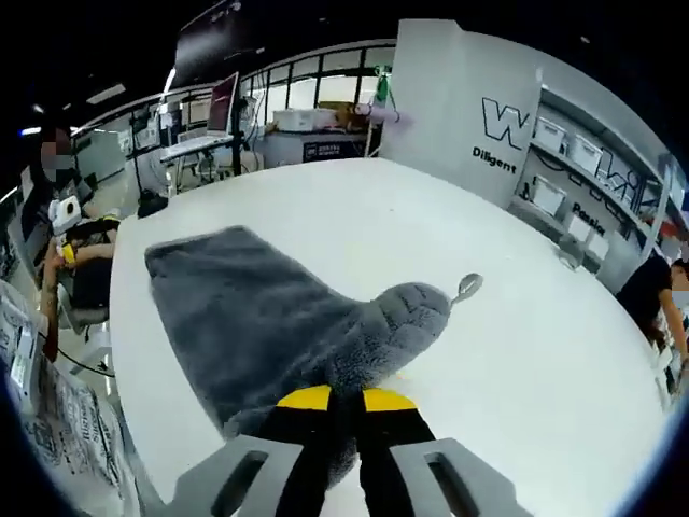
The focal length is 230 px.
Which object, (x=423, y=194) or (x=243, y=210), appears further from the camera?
(x=423, y=194)

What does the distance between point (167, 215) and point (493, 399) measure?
69.1 cm

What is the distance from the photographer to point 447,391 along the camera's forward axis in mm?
194

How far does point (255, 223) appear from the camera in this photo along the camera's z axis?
0.401 metres

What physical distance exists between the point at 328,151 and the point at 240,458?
8.226 feet

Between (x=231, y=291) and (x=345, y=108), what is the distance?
278.6 centimetres

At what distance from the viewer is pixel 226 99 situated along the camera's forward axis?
51.4cm

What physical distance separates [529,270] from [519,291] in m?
0.127

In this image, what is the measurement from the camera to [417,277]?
1.085 feet

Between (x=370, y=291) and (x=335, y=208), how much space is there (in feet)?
0.848

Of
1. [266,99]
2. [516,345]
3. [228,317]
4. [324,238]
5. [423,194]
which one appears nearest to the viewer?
[228,317]

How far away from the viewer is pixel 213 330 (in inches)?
7.59

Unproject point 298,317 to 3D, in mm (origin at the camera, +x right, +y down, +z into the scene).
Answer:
(-46, 39, 218)

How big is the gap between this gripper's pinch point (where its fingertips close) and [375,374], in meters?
0.022

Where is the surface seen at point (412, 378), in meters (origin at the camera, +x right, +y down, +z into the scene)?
(0.068, 0.101, 0.205)

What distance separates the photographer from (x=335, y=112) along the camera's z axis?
2134mm

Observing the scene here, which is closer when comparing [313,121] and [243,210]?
[243,210]

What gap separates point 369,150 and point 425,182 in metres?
1.883

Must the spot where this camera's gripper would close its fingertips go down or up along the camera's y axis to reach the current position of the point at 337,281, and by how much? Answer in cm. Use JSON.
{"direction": "up", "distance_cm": 5.0}

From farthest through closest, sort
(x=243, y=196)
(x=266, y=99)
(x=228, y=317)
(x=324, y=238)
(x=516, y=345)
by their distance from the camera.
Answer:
(x=266, y=99)
(x=243, y=196)
(x=324, y=238)
(x=516, y=345)
(x=228, y=317)

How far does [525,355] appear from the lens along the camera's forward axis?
22.8cm

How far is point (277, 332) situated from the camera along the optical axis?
202 mm

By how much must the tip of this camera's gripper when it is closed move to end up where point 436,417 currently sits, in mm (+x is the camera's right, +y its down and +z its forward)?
(75, 77, 46)

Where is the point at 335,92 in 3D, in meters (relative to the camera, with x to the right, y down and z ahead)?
(-0.175, -3.246, 2.999)

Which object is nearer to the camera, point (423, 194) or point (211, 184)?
point (211, 184)

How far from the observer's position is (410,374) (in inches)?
8.21

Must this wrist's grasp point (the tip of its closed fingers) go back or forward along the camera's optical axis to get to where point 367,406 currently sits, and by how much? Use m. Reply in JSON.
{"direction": "back", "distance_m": 0.044}
